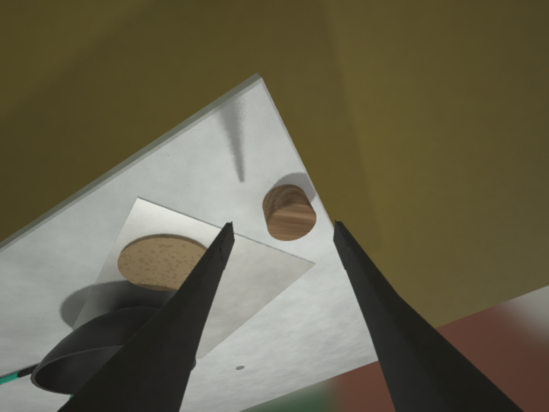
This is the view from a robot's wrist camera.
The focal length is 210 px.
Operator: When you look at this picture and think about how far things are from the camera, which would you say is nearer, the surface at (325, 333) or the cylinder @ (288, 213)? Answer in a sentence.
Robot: Of the surface at (325, 333) and the cylinder @ (288, 213), nearest the camera position is the cylinder @ (288, 213).
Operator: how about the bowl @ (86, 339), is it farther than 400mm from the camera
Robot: nope
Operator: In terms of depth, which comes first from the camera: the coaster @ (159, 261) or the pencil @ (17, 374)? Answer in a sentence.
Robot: Looking at the coaster @ (159, 261) and the pencil @ (17, 374), what sits nearer the lens is the coaster.
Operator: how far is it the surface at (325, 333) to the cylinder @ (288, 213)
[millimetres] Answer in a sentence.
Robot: The actual distance between the surface at (325, 333) and the cylinder @ (288, 213) is close to 395mm.
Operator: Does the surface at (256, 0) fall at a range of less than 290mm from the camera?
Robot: nope
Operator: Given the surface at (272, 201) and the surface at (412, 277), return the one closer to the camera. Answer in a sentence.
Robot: The nearer to the camera, of the surface at (272, 201) and the surface at (412, 277), is the surface at (272, 201).
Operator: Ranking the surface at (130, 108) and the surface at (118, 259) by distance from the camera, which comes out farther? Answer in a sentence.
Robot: Of the surface at (130, 108) and the surface at (118, 259), the more remote from the camera is the surface at (130, 108).
